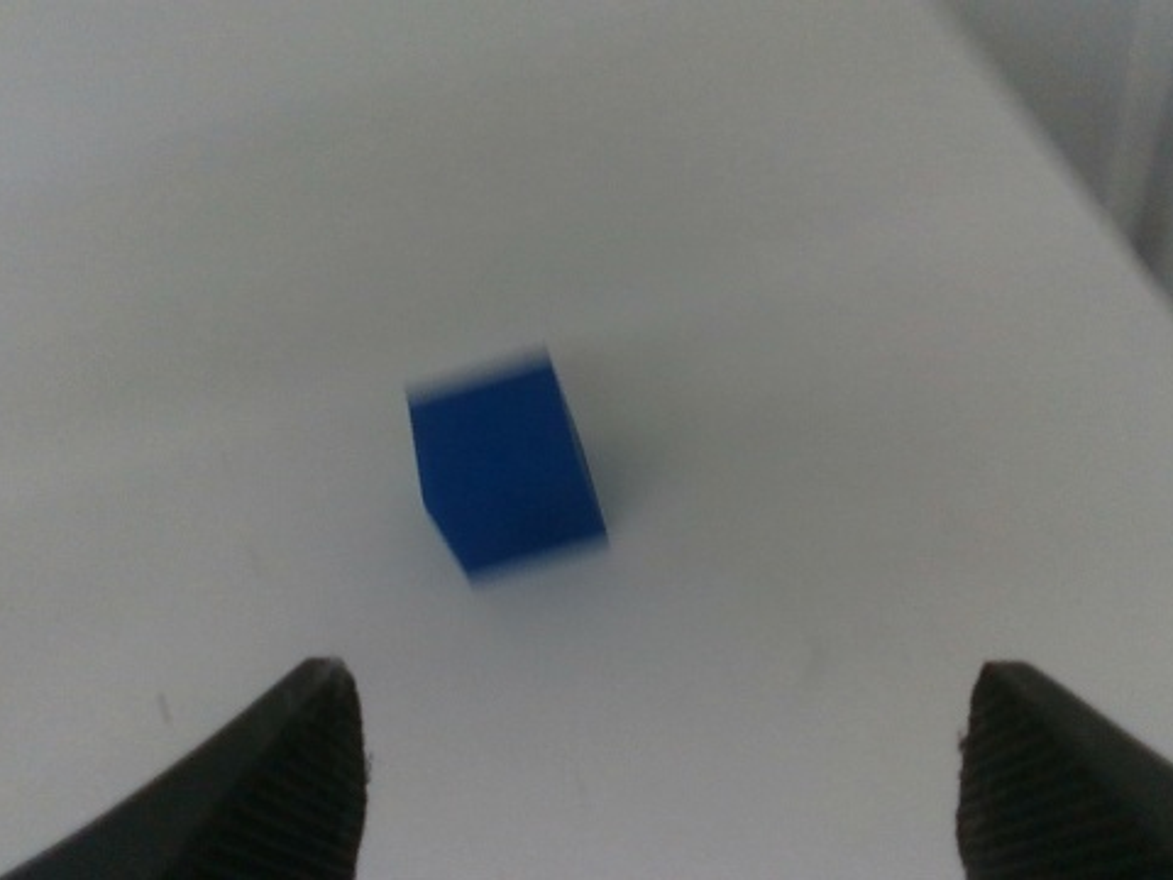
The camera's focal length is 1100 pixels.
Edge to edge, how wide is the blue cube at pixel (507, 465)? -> Roughly 5.2 centimetres.
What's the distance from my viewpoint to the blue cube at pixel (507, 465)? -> Roughly 34.3 centimetres.
